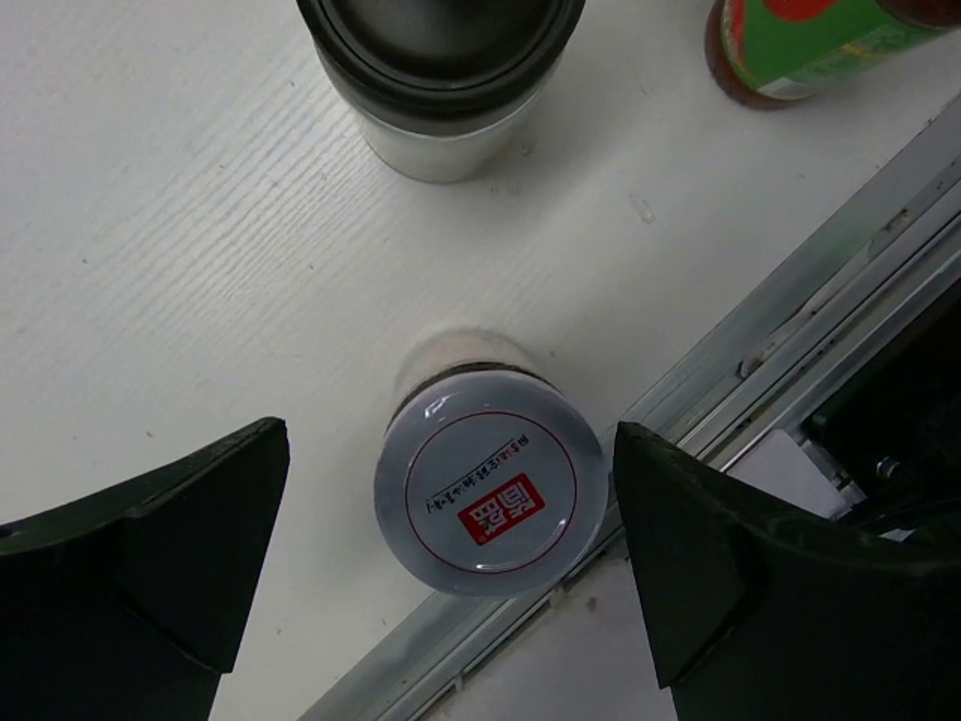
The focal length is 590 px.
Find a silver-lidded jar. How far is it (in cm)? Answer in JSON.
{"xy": [491, 472], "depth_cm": 14.7}
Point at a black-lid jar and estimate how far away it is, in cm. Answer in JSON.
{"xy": [442, 78], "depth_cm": 11.8}
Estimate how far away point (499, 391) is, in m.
0.14
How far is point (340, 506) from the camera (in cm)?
24.9
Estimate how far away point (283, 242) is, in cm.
22.8
